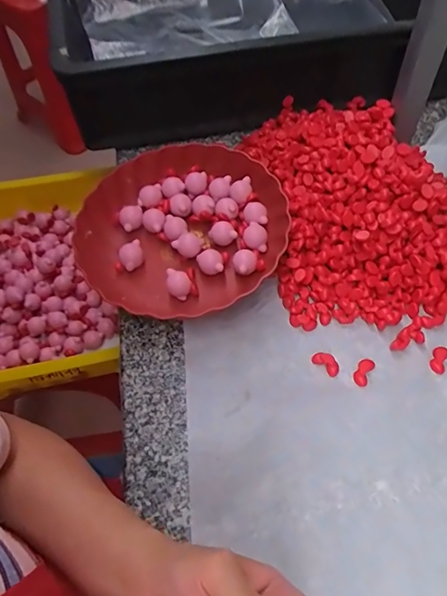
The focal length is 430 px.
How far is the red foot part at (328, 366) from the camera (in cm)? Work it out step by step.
Endpoints: (312, 355), (337, 374)
Real span ~ 3.4 cm
Apparent span = sqrt((337 - 312)**2 + (374 - 355)**2) = 31 px
Distance = focal length * real span / apparent span = 430 * 3.4 / 31 = 47.2 cm
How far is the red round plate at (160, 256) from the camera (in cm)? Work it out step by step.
Endpoints: (74, 231), (289, 231)
Real span ~ 25.8 cm
Apparent span = 289 - 74 = 215 px
Distance = focal length * real span / apparent span = 430 * 25.8 / 215 = 51.6 cm
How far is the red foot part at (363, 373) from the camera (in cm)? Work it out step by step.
Endpoints: (370, 359), (357, 385)
Real span ~ 3.1 cm
Apparent span = sqrt((370 - 357)**2 + (385 - 359)**2) = 29 px
Distance = focal length * real span / apparent span = 430 * 3.1 / 29 = 46.0 cm
